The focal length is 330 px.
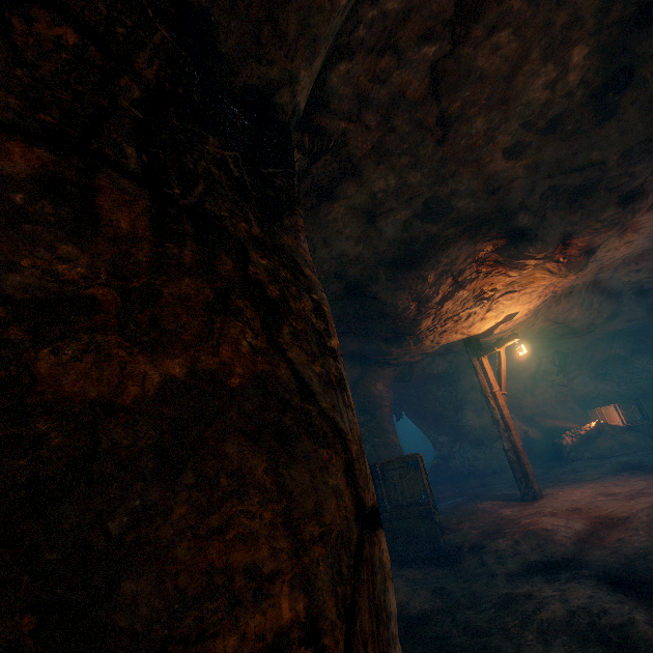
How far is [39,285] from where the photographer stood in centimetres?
114

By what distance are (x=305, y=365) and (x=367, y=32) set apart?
117 inches

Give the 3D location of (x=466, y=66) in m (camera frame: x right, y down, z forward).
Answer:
(1.40, -2.59, 3.27)

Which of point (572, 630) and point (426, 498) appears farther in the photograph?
point (426, 498)

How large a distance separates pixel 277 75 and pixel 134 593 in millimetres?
2894

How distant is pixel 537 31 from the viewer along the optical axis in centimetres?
311

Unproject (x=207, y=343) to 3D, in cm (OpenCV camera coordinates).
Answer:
(-47, 7, 131)

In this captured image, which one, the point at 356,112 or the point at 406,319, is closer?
the point at 356,112

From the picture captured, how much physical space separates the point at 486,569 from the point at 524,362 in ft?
46.9

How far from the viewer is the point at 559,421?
1715 centimetres

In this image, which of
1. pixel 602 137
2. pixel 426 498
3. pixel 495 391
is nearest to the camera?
pixel 602 137

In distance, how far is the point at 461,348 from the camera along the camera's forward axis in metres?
13.7

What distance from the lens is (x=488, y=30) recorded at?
9.90 feet

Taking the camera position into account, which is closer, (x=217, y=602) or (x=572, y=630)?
(x=217, y=602)

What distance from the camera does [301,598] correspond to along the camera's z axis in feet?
3.36

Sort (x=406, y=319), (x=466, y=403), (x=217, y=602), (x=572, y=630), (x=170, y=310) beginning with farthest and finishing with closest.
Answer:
(x=466, y=403) > (x=406, y=319) > (x=572, y=630) > (x=170, y=310) > (x=217, y=602)

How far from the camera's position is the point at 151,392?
116 cm

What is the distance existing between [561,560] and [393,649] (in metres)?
5.15

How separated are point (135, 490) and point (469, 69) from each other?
4.33 metres

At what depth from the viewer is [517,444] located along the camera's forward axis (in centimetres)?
914

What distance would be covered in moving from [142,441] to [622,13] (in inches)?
205

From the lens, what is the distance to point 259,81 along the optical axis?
2.34 m

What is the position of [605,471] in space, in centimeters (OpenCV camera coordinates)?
(892, 461, 1056)
